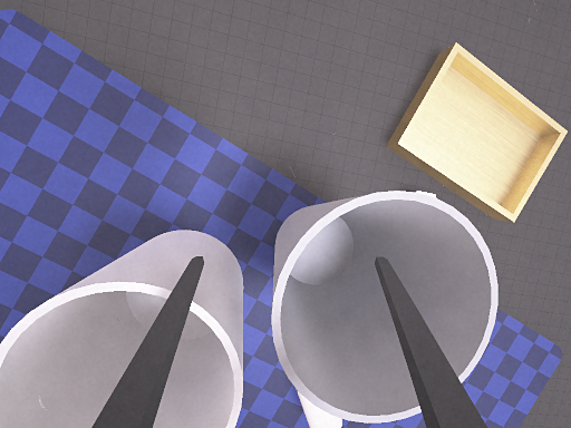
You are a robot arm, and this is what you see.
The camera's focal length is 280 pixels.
Operator: What's the distance to the cup at pixel (351,305) from the camera position?
Robot: About 17.5 cm.
Operator: So how far away from us is the mug at pixel (109,330) in this picture?
Robot: About 16.1 cm.
Operator: Tell me how far into the scene the tray at pixel (476,135) sits, measured from the camera.
Robot: About 21.8 cm.
Operator: For the log: distance between the mug at pixel (109,330) and the tray at pixel (476,135)?
Robot: About 28.6 cm.
Operator: Please report the distance between the lens and the spot at (379,327).
Robot: About 15.1 cm.
